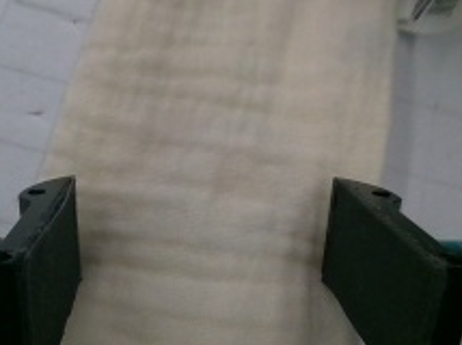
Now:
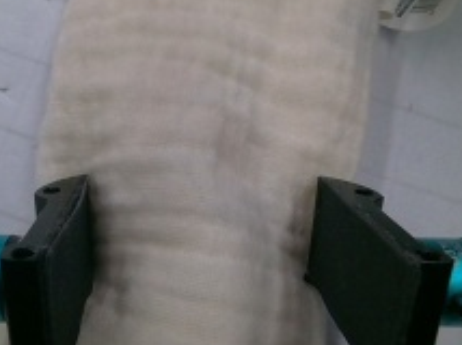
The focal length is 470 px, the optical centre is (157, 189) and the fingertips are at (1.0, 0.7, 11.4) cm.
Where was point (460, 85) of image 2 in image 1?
out of view
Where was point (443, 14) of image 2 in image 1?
[461, 15]
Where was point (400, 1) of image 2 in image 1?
[416, 3]
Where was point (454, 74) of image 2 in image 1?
out of view
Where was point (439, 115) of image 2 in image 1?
out of view
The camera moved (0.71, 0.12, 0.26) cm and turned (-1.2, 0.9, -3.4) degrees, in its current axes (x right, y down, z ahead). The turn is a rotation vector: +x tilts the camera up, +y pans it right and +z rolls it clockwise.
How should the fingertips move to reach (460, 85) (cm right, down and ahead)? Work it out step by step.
Match in image 1: out of view, so can't triangulate
Depth ≈ 12.5 cm
Right of the camera = (x − centre x) × depth ÷ focal length = (460 − 157) × 12.5 ÷ 470 = 8.1 cm
Down from the camera = (y − centre y) × depth ÷ focal length = (85 − 189) × 12.5 ÷ 470 = -2.8 cm
Offset = (right, down, depth) − fingertips = (8.1, -2.8, 12.5) − (1.0, 0.7, 11.4) = (7.1, -3.5, 1.1) cm
If I closed now, would that point be between the fingertips? no
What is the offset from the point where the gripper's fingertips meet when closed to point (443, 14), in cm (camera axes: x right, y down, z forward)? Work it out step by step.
Match in image 1: (461, 15)
Lens distortion: small
Without the rotation = (461, 15) rotated by (1.2, -0.9, 3.4) degrees = (463, 24)
Shift in x = 463 − 443 = 20 px
Pixels from centre = 463 − 157 = 306 px
Depth = (focal length × move right − pixels from centre × move ahead) ÷ shift = (470 × 0.71 − 306 × 0.26) ÷ 20 = (333.7 − 79.56) ÷ 20 = 254.14 ÷ 20 = 12.7 cm
Right of the camera = (x − centre x) × depth ÷ focal length = (443 − 157) × 12.7 ÷ 470 = 7.7 cm
Down from the camera = (y − centre y) × depth ÷ focal length = (14 − 189) × 12.7 ÷ 470 = -4.7 cm
Offset = (right, down, depth) − fingertips = (7.7, -4.7, 12.7) − (1.0, 0.7, 11.4) = (6.7, -5.4, 1.3) cm
If I closed now, would that point be between the fingertips? no
